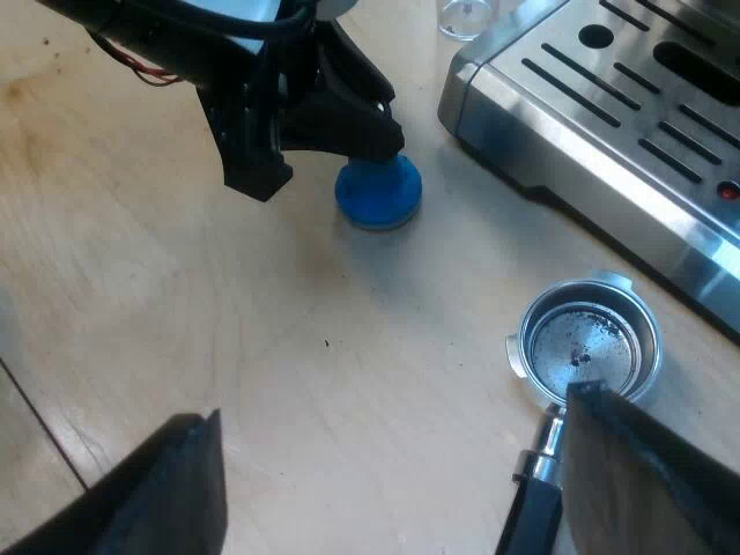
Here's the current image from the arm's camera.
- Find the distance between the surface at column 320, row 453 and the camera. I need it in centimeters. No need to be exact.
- 35 centimeters
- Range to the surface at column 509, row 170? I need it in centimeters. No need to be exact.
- 40 centimeters
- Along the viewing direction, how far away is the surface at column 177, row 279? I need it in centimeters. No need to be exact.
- 41 centimeters
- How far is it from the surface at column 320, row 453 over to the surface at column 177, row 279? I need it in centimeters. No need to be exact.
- 14 centimeters
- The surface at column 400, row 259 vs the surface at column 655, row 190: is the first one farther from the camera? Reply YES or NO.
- YES
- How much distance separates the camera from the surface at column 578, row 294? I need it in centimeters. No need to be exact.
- 32 centimeters
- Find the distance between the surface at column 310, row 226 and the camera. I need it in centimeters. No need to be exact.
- 42 centimeters
